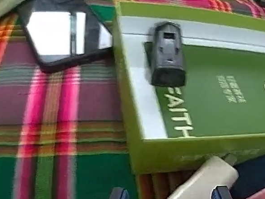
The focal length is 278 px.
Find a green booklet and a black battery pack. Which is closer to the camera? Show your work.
Green booklet: pixel (241, 91), depth ≈ 23.3 cm
Black battery pack: pixel (166, 53), depth ≈ 20.9 cm
Comparison: 20.9 < 23.3
Answer: black battery pack
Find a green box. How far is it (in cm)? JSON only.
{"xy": [259, 148], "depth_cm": 16.7}
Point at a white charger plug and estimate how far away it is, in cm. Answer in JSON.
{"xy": [198, 197], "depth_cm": 13.0}
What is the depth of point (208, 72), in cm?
23.8
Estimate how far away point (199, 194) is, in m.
0.13
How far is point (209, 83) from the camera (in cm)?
23.0
